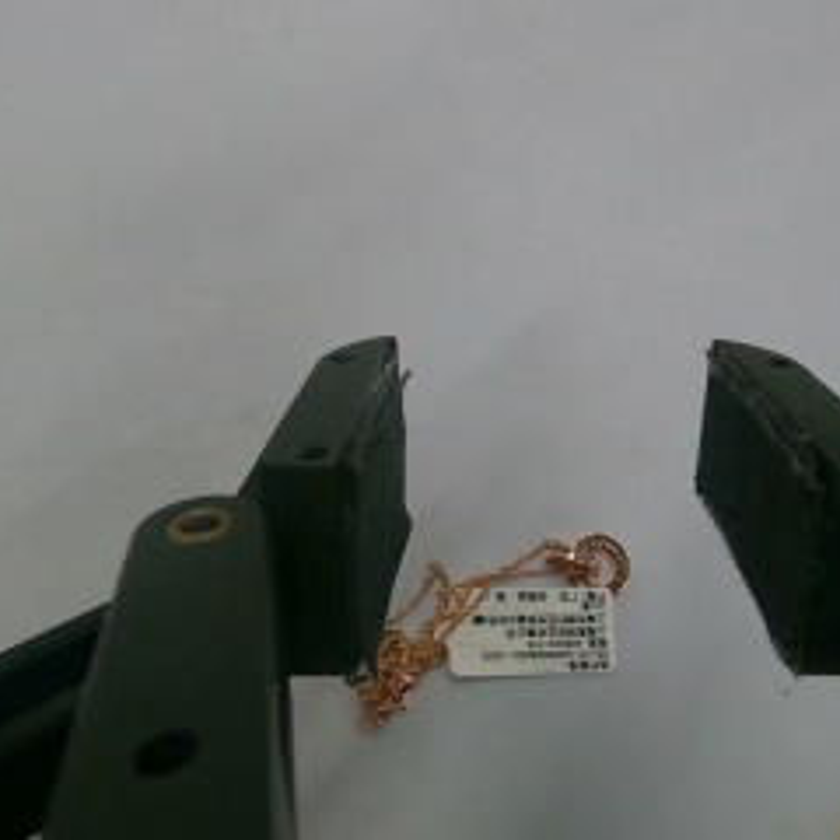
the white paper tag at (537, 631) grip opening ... 0.015m
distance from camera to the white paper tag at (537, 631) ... 0.139m
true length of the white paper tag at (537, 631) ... 0.028m
